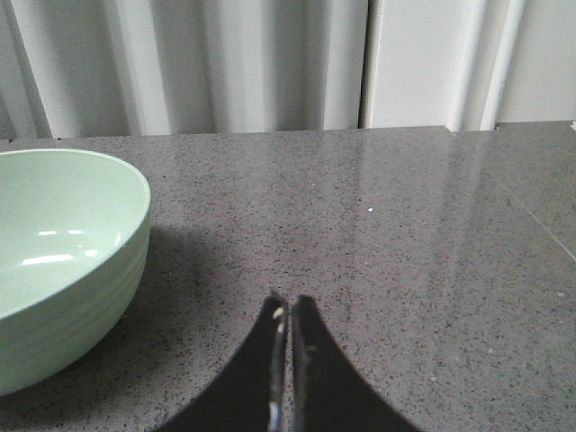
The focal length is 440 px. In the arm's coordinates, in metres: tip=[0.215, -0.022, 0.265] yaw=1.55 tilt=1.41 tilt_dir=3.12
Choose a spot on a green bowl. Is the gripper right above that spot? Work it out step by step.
Green bowl: pixel (64, 252)
Spot straight below the gripper: below the picture
Error right in the picture ≈ -0.188 m
Error up in the picture ≈ 0.213 m
Picture right, in the arm's axes = (cos(yaw), sin(yaw)) = (cos(1.55), sin(1.55)) = (0.021, 1.000)
Picture up, in the arm's axes = (-sin(yaw), cos(yaw)) = (-1.000, 0.021)
Move = error right * picture right + error up * picture up = -0.188 * (0.021, 1.000) + 0.213 * (-1.000, 0.021) = (-0.217, -0.184) m
Target = tip + move = (0.215, -0.022) + (-0.217, -0.184) = (-0.002, -0.206) m
Length of the move = sqrt((-0.217)^2 + (-0.184)^2) = 0.285 m
Lined up (within 0.02 m)? 0.285 >= 0.02, so no
